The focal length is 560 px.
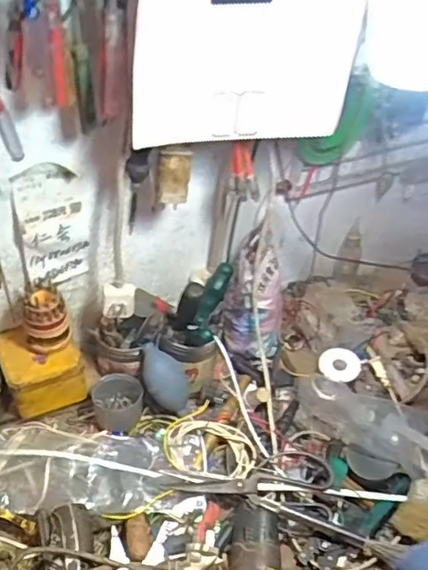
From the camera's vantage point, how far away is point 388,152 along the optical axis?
2.810 ft

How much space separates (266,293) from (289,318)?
0.112 metres

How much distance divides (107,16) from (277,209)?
388mm

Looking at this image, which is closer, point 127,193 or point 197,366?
point 127,193

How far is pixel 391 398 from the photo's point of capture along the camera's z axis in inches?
31.19

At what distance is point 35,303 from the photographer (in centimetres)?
65.3

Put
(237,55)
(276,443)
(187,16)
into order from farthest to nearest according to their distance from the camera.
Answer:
(276,443) > (237,55) > (187,16)

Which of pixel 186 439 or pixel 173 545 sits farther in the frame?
pixel 186 439

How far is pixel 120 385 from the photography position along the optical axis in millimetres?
777

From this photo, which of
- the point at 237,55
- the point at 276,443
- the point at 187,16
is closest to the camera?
the point at 187,16

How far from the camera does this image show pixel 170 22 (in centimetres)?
56.2

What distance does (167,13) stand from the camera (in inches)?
21.65

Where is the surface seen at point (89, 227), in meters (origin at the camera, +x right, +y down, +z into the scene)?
(-0.152, -0.062, 0.698)

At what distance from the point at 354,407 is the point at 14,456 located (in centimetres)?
45.1

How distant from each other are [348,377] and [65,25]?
0.514 m

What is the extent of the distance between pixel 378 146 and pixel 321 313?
223mm

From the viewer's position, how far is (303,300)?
86.1cm

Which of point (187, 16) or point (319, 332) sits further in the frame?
point (319, 332)

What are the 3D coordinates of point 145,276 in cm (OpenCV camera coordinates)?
(-9.8, -0.4, 80.4)

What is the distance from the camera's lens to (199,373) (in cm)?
77.9

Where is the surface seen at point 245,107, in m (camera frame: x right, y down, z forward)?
(0.030, -0.188, 0.712)

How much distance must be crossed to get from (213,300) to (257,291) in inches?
2.55

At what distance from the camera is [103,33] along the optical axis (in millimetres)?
524
